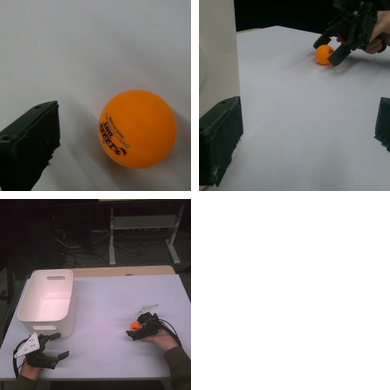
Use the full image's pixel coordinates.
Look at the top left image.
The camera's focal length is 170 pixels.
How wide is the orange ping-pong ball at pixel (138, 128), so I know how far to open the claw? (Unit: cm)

About 3.7 cm

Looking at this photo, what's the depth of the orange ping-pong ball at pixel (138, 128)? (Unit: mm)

About 75 mm

